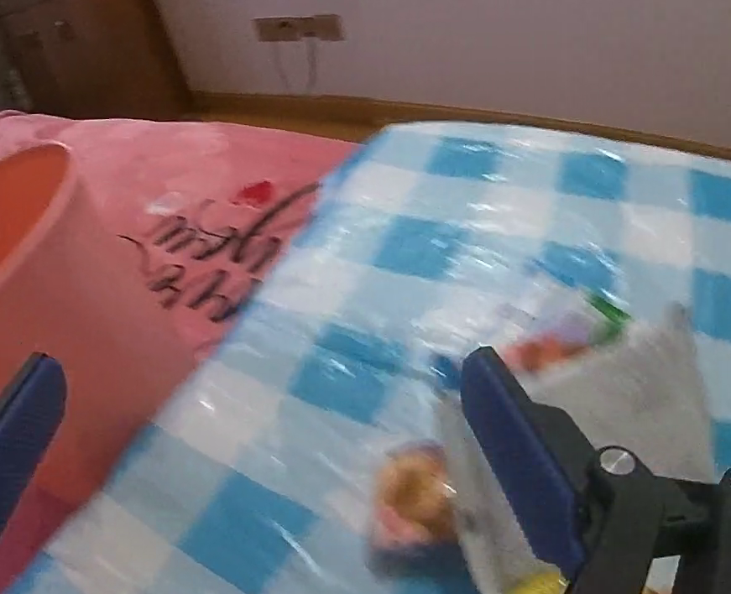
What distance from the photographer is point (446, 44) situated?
136.9cm

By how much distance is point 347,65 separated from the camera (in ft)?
5.178

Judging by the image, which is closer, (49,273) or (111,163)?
(49,273)

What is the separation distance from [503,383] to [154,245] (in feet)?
1.891

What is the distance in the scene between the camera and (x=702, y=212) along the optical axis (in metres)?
0.332

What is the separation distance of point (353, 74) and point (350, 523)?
1.590 metres

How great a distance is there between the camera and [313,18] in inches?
58.54

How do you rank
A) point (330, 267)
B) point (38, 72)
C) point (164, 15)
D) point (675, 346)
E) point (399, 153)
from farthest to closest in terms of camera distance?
point (38, 72), point (164, 15), point (399, 153), point (330, 267), point (675, 346)

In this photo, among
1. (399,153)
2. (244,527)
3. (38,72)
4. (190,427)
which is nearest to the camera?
(244,527)

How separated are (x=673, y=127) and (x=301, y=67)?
1.243m

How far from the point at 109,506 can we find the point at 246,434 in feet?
0.310

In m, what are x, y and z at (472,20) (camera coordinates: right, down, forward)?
(0.327, -0.747, 1.274)

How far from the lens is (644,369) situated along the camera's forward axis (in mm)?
216

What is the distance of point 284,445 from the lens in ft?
0.921

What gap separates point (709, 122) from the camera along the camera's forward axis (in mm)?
1149

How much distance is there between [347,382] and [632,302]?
0.609 feet

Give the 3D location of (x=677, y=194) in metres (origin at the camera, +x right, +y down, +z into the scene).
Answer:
(0.251, -0.068, 0.350)

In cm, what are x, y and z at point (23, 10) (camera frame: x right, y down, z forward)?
(-144.1, -120.9, 160.4)

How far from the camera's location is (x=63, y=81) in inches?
73.56

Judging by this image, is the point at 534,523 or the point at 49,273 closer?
the point at 534,523

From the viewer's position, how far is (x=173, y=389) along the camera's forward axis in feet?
1.105

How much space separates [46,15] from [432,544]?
2257 millimetres
